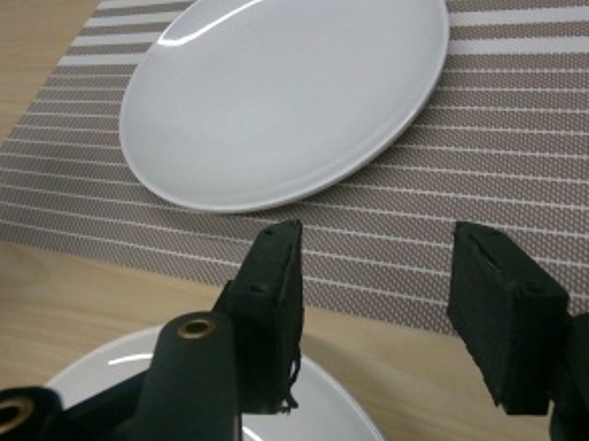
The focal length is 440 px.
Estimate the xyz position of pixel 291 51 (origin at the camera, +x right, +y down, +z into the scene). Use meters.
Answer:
(-0.001, -0.106, 0.277)

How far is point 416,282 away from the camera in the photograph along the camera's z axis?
180 millimetres

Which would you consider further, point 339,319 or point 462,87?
point 462,87

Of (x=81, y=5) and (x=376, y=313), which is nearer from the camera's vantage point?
(x=376, y=313)

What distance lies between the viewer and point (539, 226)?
0.561 ft

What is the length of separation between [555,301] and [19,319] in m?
0.275

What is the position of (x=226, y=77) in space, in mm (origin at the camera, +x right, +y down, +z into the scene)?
(-43, -92, 289)

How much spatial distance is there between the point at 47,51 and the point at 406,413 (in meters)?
0.414

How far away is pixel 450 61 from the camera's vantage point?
230 millimetres

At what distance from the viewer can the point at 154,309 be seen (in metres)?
0.225

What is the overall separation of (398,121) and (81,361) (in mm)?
174

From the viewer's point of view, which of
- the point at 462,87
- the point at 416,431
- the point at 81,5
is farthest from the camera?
the point at 81,5

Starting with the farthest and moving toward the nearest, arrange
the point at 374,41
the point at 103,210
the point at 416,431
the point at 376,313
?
the point at 103,210
the point at 374,41
the point at 376,313
the point at 416,431

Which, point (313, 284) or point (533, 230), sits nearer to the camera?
point (533, 230)

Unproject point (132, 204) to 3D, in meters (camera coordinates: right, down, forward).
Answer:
(-0.094, -0.009, 0.267)

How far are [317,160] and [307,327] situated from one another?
0.272ft

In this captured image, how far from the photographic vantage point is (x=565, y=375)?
6.3 cm

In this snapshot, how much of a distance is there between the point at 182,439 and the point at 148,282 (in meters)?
0.195

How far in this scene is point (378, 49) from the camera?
0.810 ft

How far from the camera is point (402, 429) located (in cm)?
15.7

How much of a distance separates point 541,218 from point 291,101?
14.9cm

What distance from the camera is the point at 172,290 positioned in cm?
22.6

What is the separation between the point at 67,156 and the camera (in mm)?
315
